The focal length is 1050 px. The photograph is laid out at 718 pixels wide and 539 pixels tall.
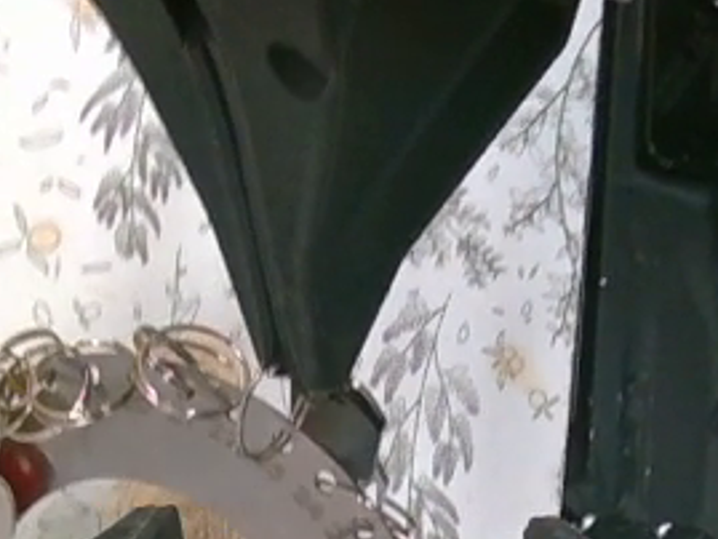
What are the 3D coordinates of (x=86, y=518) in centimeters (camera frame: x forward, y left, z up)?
(28.3, 7.5, -6.9)

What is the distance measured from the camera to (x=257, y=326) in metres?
0.181

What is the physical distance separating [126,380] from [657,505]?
0.593 ft

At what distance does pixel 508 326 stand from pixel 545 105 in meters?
0.088

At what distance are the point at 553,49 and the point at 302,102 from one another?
0.189 feet

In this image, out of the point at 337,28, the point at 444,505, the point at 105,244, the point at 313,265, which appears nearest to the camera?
the point at 337,28

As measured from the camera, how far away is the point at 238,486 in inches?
7.90

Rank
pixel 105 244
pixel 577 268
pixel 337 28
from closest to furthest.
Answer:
pixel 337 28 < pixel 105 244 < pixel 577 268

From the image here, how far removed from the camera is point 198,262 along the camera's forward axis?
1.065 ft

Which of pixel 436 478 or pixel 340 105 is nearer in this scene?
pixel 340 105

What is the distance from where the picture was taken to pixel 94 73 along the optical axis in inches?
13.79

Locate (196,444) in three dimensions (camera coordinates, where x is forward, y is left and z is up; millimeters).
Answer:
(202, 32, -34)

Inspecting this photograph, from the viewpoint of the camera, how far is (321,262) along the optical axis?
0.538 ft

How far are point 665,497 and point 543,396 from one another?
4.9 centimetres

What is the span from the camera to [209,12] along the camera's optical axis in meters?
0.129

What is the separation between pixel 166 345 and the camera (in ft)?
0.685

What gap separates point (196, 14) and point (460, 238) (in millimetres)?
215

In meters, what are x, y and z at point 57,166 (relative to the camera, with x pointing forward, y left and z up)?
(0.332, 0.094, 0.031)

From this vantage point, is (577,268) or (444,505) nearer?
(444,505)

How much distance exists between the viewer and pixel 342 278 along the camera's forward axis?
0.566 feet

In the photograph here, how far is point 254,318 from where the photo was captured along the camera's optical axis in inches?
7.09

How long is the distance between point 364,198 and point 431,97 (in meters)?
0.018

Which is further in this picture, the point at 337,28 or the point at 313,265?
the point at 313,265
